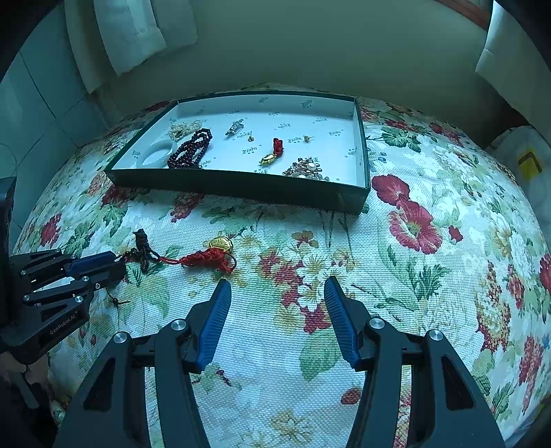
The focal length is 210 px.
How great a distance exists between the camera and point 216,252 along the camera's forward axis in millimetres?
164

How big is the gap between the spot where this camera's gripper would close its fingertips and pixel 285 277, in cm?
3.0

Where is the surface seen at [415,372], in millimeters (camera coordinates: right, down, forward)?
(56, 57, 58)

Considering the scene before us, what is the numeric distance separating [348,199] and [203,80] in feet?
1.912

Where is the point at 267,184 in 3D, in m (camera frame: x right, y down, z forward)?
(-0.010, -0.040, 0.180)

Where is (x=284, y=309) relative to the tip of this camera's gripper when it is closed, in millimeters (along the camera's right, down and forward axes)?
(4, 20, 16)

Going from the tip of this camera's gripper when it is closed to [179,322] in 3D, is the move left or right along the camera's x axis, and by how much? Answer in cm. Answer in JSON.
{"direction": "left", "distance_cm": 4.2}

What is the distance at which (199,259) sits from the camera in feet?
0.528

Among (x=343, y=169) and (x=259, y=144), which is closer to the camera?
(x=343, y=169)

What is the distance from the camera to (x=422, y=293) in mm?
139

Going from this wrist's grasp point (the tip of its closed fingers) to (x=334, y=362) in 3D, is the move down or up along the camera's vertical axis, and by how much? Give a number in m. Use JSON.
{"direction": "down", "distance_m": 0.053}

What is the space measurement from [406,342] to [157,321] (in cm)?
17.1

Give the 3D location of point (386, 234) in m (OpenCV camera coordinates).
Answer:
(0.098, 0.003, 0.174)

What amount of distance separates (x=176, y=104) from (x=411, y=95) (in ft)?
1.899

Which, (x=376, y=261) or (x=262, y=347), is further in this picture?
(x=376, y=261)

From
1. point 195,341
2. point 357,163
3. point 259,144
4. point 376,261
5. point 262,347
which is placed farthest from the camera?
point 259,144

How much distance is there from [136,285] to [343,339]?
0.178 metres

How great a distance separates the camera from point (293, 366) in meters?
0.121

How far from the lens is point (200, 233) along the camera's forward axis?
0.187 meters

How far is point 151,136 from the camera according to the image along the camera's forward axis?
0.292 m

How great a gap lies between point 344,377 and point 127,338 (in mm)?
131

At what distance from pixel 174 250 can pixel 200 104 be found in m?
0.301

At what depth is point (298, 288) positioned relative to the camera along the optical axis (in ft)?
0.504

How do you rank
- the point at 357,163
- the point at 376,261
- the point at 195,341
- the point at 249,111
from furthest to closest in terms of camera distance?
1. the point at 249,111
2. the point at 357,163
3. the point at 376,261
4. the point at 195,341

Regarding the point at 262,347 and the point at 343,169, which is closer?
the point at 262,347

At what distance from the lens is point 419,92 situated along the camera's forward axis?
0.382 metres

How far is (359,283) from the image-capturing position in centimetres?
15.1
